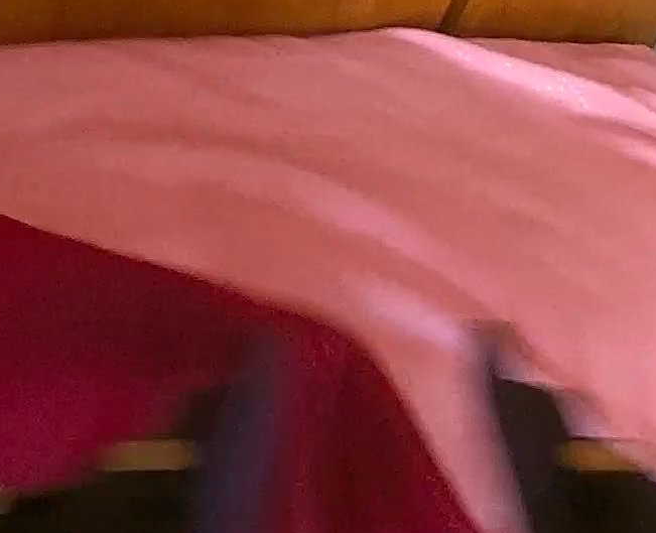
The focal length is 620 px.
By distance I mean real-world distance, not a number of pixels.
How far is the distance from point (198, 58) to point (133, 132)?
3.19 inches

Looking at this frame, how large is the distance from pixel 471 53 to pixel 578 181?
0.479ft

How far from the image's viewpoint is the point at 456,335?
243mm

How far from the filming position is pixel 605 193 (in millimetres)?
342

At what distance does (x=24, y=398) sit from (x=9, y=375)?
10mm

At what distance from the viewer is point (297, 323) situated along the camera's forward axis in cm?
22.3

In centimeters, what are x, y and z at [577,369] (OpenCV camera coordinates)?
(10.5, 4.6, 24.6)

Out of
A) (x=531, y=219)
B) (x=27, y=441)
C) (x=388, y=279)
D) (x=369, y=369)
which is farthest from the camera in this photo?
(x=531, y=219)

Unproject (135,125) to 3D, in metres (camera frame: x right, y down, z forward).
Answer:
(-0.098, -0.069, 0.294)

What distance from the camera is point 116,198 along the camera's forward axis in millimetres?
258

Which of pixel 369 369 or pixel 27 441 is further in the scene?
pixel 369 369

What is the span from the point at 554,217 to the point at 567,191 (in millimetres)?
30

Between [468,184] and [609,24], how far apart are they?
37.7 centimetres

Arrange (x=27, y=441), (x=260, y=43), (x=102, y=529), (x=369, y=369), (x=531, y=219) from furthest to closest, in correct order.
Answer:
1. (x=260, y=43)
2. (x=531, y=219)
3. (x=369, y=369)
4. (x=27, y=441)
5. (x=102, y=529)

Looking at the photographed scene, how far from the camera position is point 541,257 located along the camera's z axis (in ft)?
0.96

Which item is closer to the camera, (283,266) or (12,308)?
(12,308)

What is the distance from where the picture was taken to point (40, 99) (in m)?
0.29

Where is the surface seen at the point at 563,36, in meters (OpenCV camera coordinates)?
(0.229, -0.219, 0.537)

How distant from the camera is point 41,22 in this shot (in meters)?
0.32

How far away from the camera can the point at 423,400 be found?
219mm

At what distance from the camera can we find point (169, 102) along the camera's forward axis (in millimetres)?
314

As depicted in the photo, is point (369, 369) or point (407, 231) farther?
point (407, 231)
